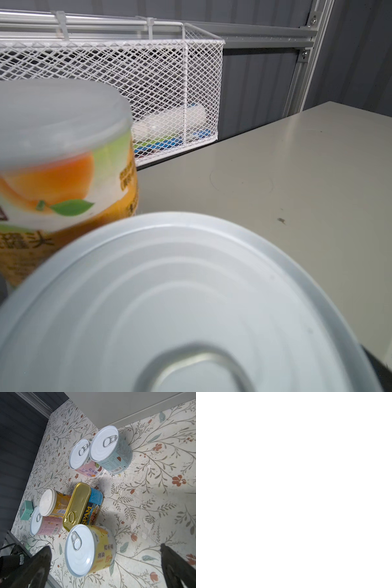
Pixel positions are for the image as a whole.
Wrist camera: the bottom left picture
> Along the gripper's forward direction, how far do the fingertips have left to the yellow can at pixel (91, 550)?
Approximately 5.2 cm.
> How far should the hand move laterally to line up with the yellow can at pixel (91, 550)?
Should be 2.2 cm left.
